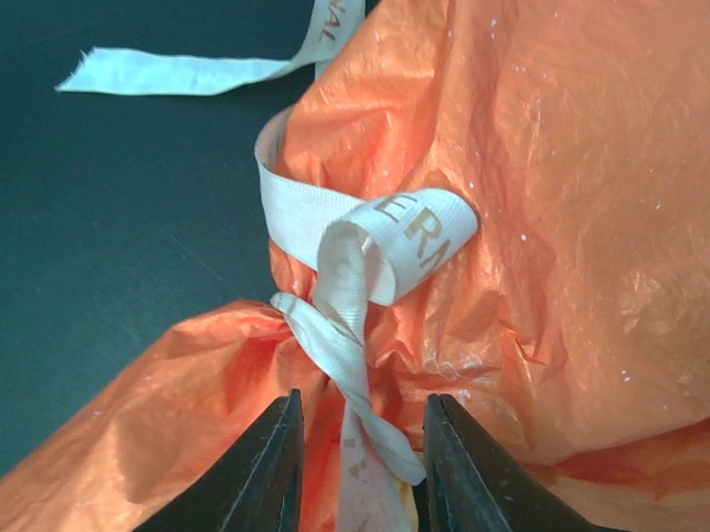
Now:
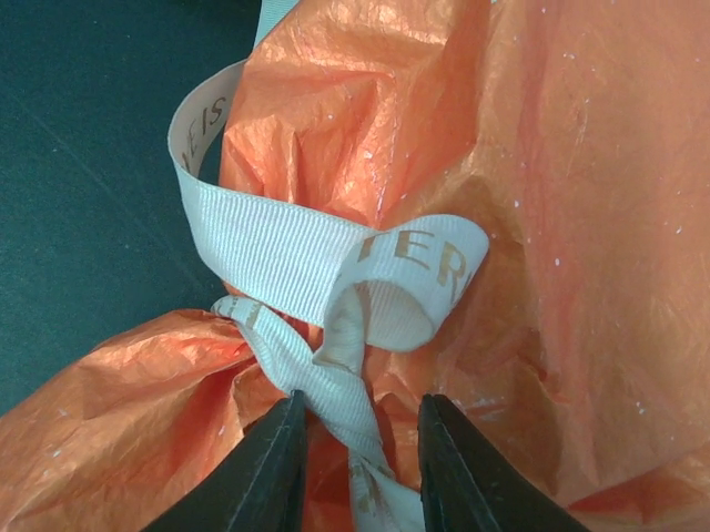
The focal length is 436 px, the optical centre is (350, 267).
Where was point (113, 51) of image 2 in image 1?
[212, 177]
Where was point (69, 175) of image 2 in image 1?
[190, 273]
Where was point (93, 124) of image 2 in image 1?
[203, 233]
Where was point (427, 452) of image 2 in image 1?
on the gripper
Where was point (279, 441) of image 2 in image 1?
on the gripper
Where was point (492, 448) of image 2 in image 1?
on the gripper
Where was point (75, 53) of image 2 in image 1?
[188, 186]
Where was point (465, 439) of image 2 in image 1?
on the gripper
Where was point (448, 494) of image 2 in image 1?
on the gripper
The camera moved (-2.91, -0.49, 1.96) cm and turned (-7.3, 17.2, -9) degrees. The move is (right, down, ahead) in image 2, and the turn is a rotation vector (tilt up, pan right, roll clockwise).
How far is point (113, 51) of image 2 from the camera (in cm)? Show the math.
In image 1: (212, 177)
Lens distortion: small
Corrected for the turn = (212, 177) rotated by (7.3, -17.2, 9) degrees = (63, 61)
Disparity in x = 63 - 113 = -50 px
Pixels from centre = 63 - 350 = -287 px
Depth = (focal length * move right - pixels from centre * move ahead) / disparity = (436 * (-2.91) - (-287) * 1.96) / (-50) = (-1268.76 - (-562.52)) / (-50) = -706.24 / (-50) = 14.1 cm
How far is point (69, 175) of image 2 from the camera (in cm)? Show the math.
In image 1: (190, 273)
Lens distortion: small
Corrected for the turn = (190, 273) rotated by (7.3, -17.2, 9) degrees = (21, 171)
Disparity in x = 21 - 69 = -48 px
Pixels from centre = 21 - 350 = -329 px
Depth = (focal length * move right - pixels from centre * move ahead) / disparity = (436 * (-2.91) - (-329) * 1.96) / (-48) = (-1268.76 - (-644.84)) / (-48) = -623.92 / (-48) = 13.0 cm
